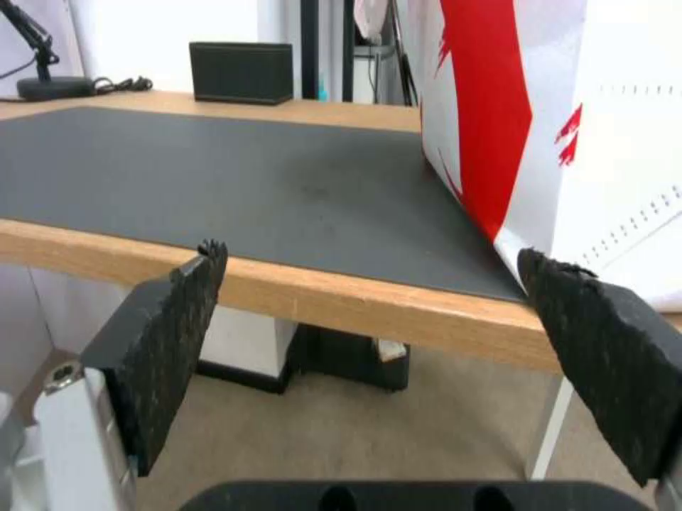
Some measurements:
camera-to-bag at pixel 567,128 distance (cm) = 16.8
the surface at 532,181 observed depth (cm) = 18.8
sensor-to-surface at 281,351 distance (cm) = 126.0
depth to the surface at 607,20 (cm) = 15.6
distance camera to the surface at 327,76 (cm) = 126.1
